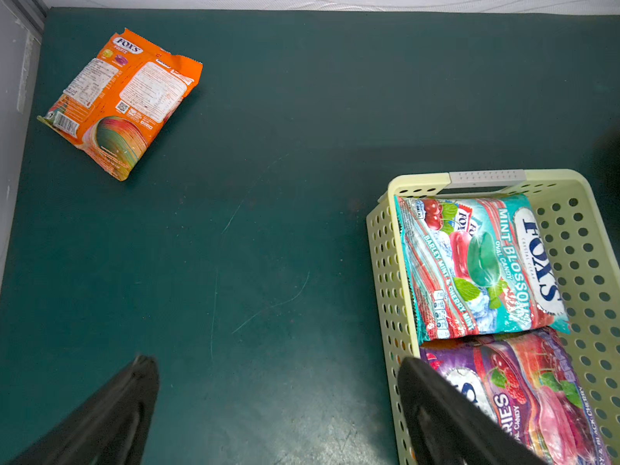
[INFO] move to the orange bag at column 110, row 112 in tool frame: Left: 20.4 cm, up: 6.0 cm and forward: 27.8 cm.
